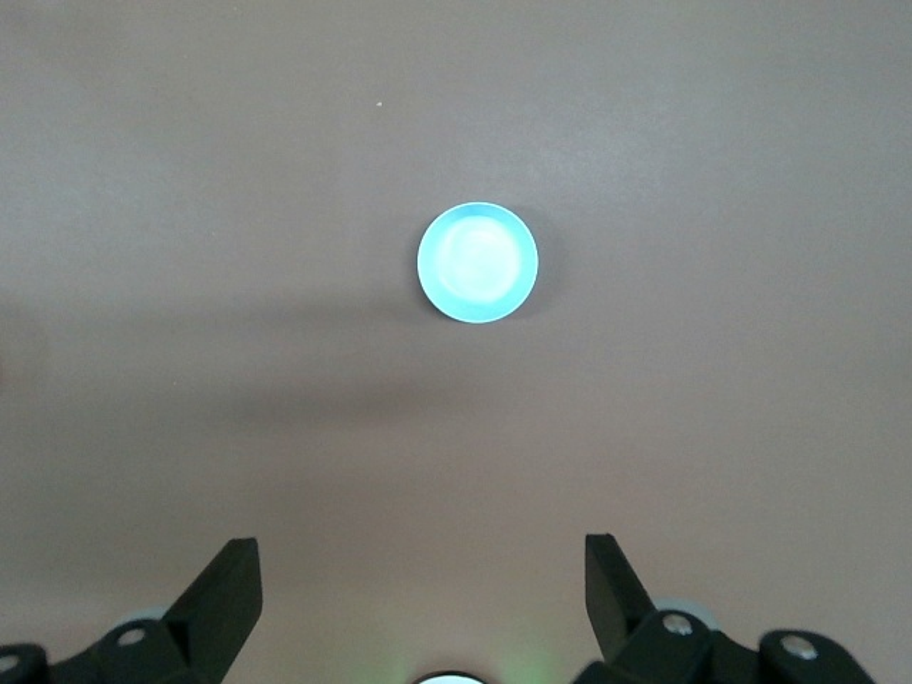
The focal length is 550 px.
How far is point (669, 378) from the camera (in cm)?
61.3
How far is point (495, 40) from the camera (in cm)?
54.5
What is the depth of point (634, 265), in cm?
58.8
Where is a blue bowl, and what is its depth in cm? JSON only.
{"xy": [476, 252], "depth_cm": 58.9}
